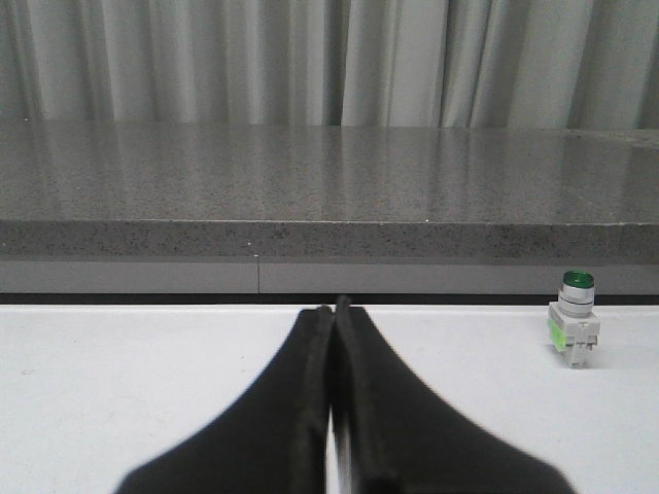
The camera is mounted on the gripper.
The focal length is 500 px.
Q1. Work out how far pixel <396, 56> is from the camera's viewpoint.
A1. 103.9 cm

Q2. I want to know how far pixel <430, 427> is from the camera.
A2. 6.7 cm

Q3. Let me know the depth of pixel <568, 93>.
A3. 108.9 cm

Q4. Any idea how far pixel <435, 61> is from pixel <435, 193>?
A4. 52.2 cm

Q5. What's the length of the vector from pixel <568, 93> to pixel <396, 56>?
A5. 38.3 cm

